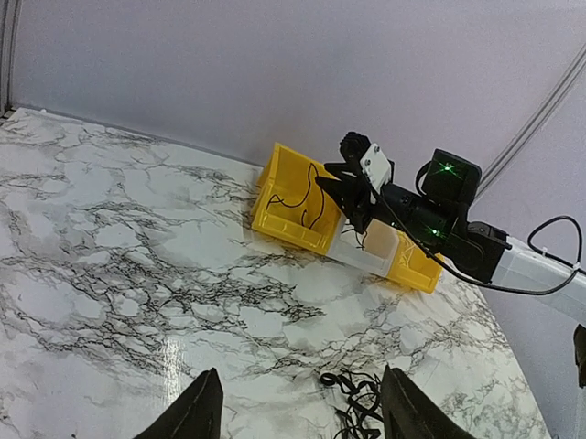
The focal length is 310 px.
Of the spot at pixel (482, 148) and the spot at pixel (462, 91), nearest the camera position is the spot at pixel (462, 91).
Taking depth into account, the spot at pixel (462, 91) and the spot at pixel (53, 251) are 31.5in apart.
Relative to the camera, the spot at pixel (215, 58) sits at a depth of 18.1in.
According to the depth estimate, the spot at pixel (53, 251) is 10.7in from the camera.
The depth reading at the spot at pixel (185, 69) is 18.1in.
